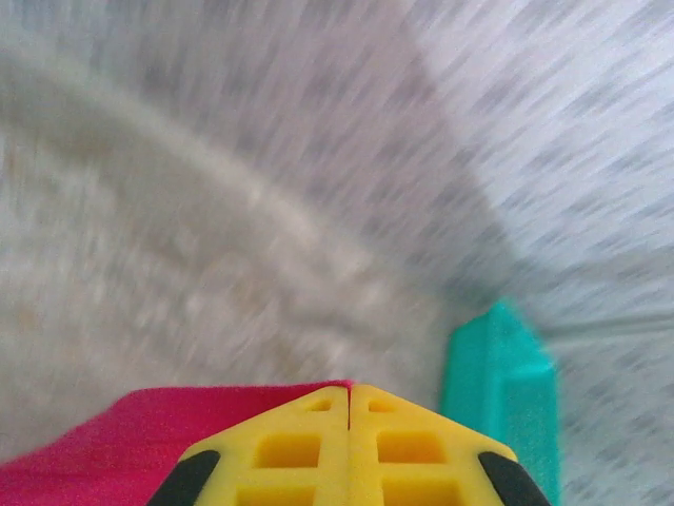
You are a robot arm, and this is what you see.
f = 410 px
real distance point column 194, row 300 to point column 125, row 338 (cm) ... 8
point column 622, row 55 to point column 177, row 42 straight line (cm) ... 40
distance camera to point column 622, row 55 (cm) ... 35
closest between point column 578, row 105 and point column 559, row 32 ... point column 559, row 32
